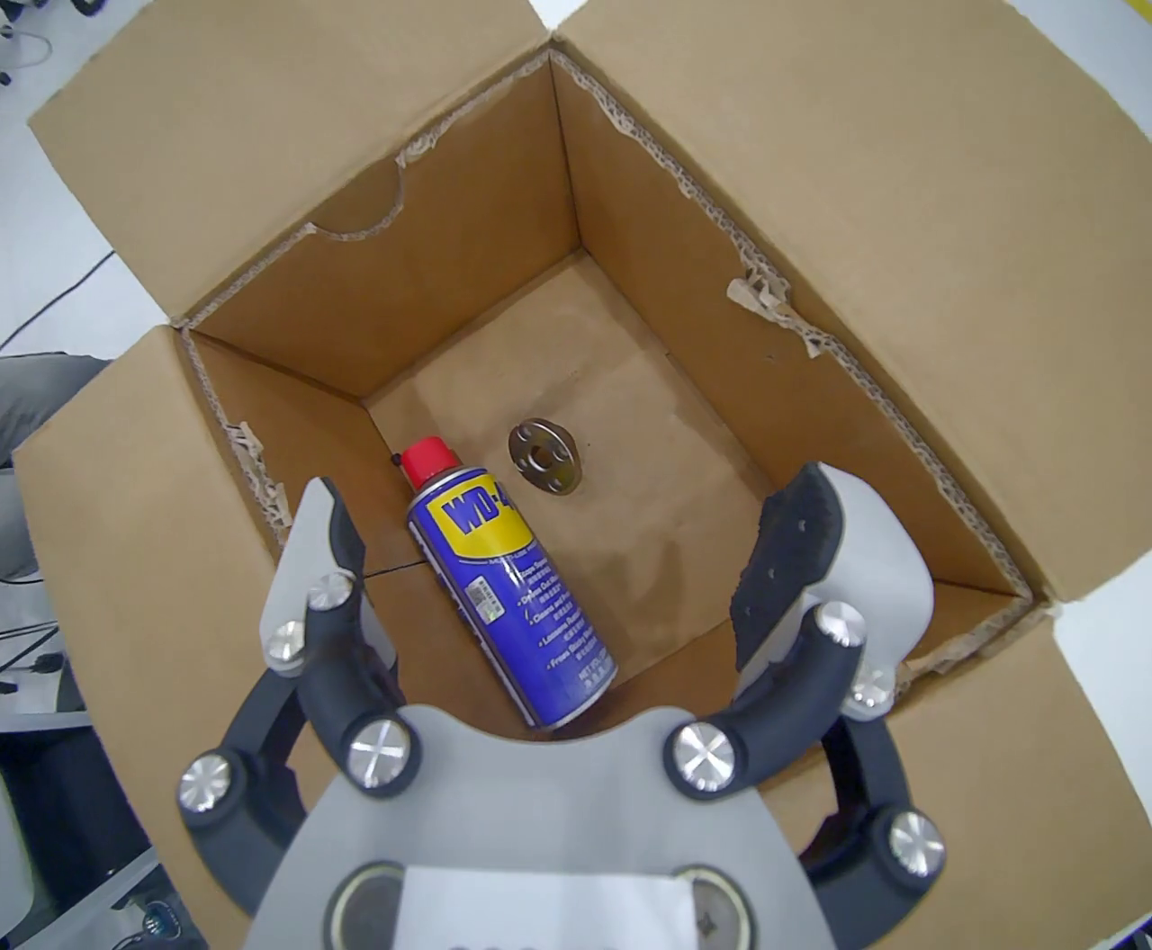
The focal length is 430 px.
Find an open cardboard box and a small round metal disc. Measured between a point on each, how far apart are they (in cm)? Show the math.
Open cardboard box: at (810, 180), depth ≈ 15.2 cm
Small round metal disc: at (542, 455), depth ≈ 29.7 cm
Difference in the image plane ≈ 14.8 cm
Depth difference = 29.7 - 15.2 = 14.5 cm
Distance = √(difference in the image plane² + depth difference²) = √(14.8² + 14.5²) = 20.7 cm
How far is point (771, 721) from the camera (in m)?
0.063
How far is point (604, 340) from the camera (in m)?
0.324
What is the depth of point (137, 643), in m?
0.175
